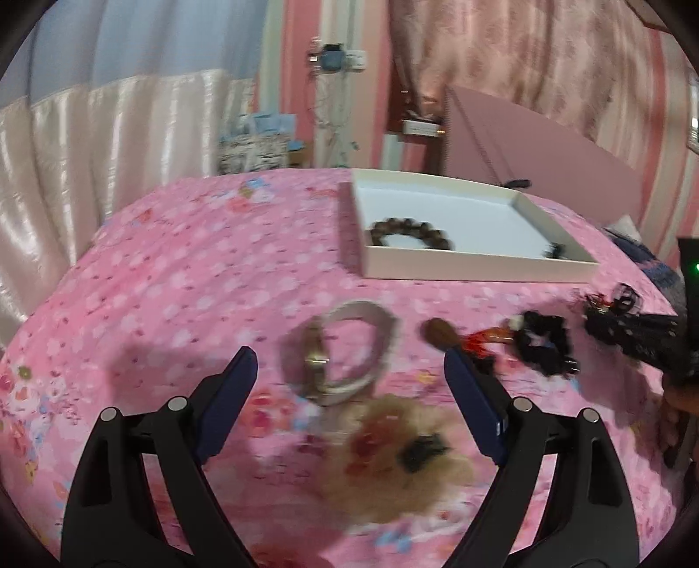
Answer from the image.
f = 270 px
Distance of the tray at (437, 266) from the lens?
Answer:
9.3 in.
Give a pixel on a black scrunchie, and its distance along the optical axis in inches.
Answer:
(542, 344), 7.0 in
Locate the beige fluffy scrunchie and estimate the distance from the camera (inches).
Answer:
(393, 458), 4.4 in
What's the depth to the white-strapped watch?
Answer:
7.1 in.
